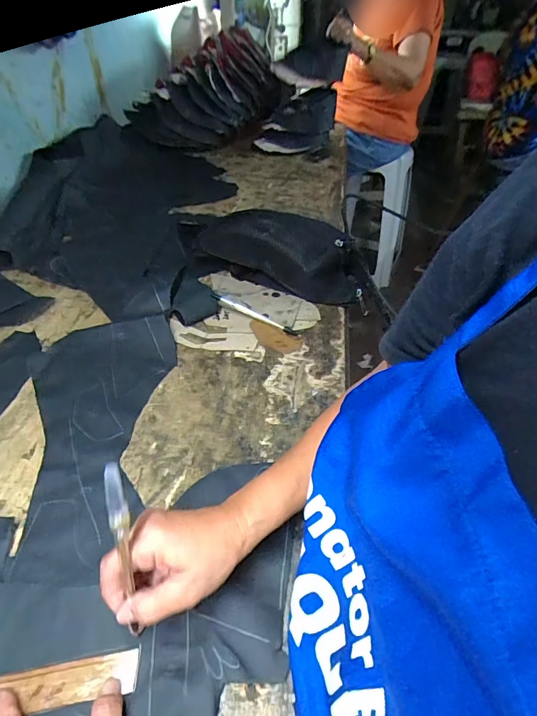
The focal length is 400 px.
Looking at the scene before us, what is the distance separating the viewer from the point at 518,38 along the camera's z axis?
1279mm

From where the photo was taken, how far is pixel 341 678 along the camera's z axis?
0.233 metres

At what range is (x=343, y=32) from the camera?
1.032 meters

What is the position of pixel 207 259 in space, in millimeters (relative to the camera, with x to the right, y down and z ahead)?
(-101, -162, 657)

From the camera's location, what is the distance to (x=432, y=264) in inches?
10.14

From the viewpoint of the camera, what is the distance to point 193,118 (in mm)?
1024

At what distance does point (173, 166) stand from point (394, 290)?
1257 mm

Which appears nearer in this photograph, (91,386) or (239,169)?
(91,386)

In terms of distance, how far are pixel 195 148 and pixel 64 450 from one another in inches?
35.30

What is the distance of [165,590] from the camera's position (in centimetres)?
27.9

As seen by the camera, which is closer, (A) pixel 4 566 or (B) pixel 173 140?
(A) pixel 4 566

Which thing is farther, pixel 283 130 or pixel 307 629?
pixel 283 130

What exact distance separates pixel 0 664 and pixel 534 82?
1.855 metres

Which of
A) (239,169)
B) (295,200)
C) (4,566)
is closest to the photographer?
(4,566)

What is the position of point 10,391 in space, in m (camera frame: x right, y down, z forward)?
(-0.317, 0.041, 0.491)

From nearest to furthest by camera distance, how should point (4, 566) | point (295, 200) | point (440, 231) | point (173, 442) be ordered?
point (4, 566) < point (173, 442) < point (295, 200) < point (440, 231)

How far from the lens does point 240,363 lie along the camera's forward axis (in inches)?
20.77

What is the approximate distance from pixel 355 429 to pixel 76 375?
395 mm

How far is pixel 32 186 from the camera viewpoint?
733 millimetres

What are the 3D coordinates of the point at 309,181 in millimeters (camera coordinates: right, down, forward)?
(95, -405, 920)

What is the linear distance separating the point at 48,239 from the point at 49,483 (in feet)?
1.626

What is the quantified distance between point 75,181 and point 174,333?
44.1 cm

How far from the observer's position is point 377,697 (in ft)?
0.662
